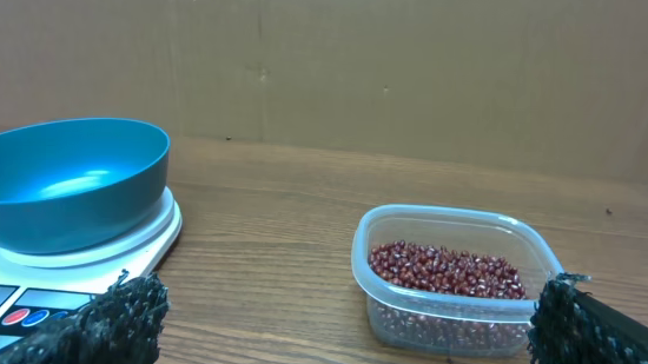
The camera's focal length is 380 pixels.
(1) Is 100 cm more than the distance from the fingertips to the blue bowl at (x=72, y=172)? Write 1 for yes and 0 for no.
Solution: 1
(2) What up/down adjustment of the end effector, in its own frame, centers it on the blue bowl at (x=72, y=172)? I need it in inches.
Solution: 4.2 in down
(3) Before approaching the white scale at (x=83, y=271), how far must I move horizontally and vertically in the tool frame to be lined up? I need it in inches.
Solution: 8.8 in to the left / 5.7 in down
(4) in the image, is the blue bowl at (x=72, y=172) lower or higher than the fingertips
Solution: higher
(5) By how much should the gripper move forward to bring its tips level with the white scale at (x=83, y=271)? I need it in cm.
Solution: about 17.2 cm
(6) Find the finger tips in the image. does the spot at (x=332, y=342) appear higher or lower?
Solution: lower
